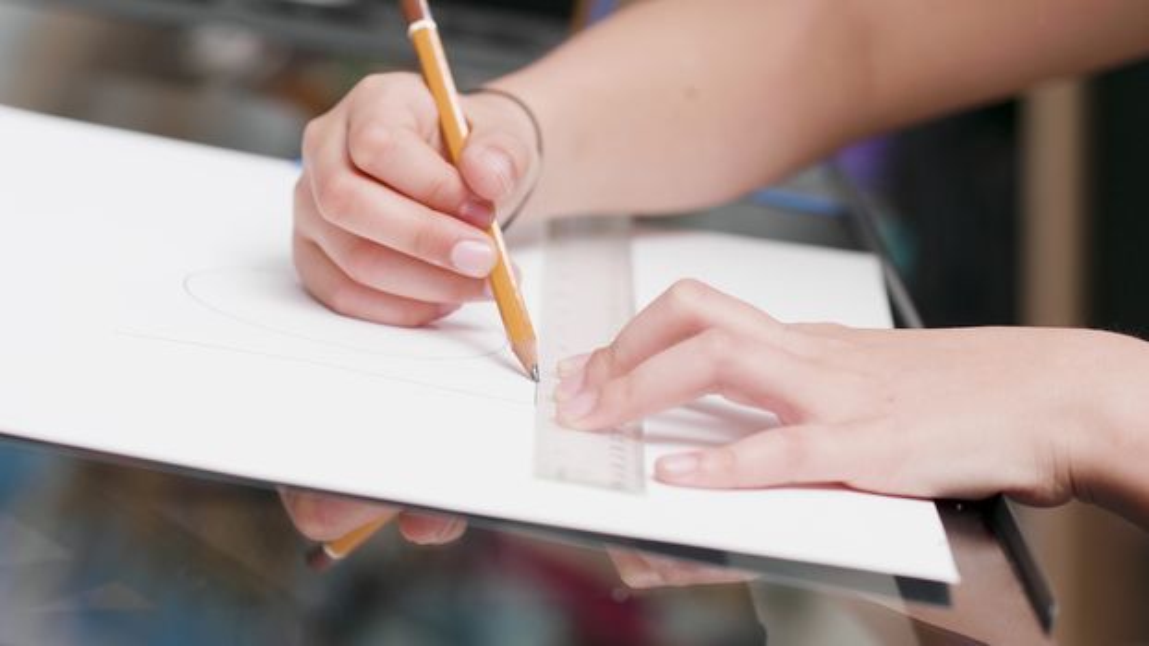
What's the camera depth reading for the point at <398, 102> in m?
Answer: Approx. 0.652 metres
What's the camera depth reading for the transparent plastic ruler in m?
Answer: Approx. 0.637 metres
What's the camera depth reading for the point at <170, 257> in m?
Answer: Approx. 0.662 metres
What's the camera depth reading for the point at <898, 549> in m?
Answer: Approx. 0.521 metres
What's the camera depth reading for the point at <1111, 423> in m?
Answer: Approx. 0.559 metres
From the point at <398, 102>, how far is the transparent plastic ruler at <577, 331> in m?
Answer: Approx. 0.085 metres
